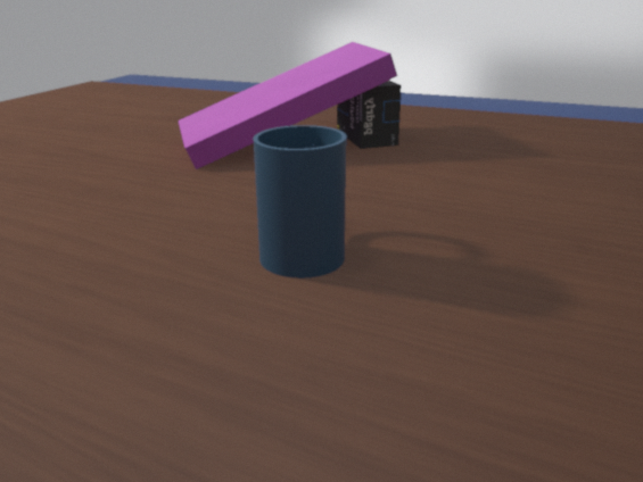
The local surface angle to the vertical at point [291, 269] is 0 degrees.
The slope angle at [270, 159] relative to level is 90 degrees.
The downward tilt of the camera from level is 26 degrees.
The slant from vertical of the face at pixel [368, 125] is 0 degrees.
